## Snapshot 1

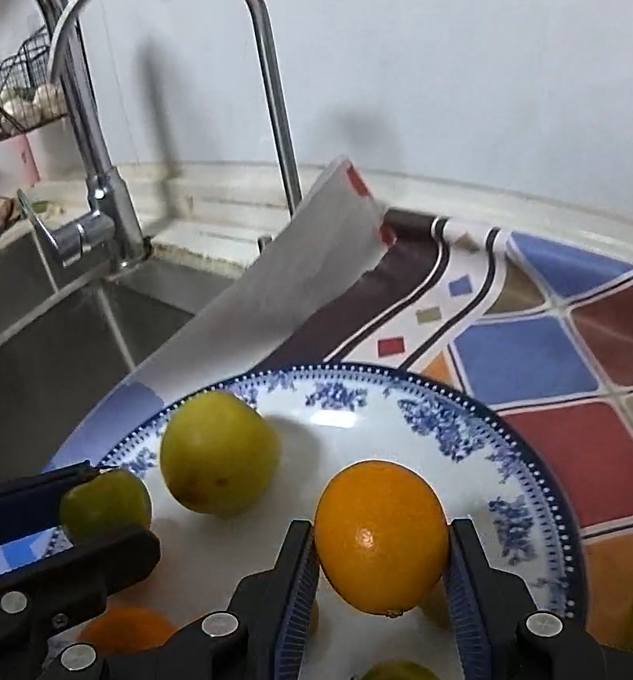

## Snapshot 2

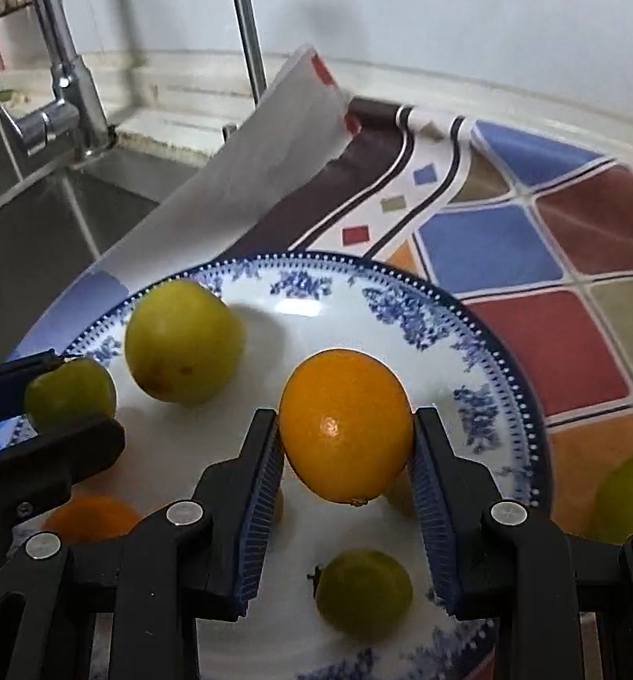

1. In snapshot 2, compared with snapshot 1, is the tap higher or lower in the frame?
Higher.
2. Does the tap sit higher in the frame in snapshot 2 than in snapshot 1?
Yes.
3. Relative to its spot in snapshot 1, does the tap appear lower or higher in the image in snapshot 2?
Higher.
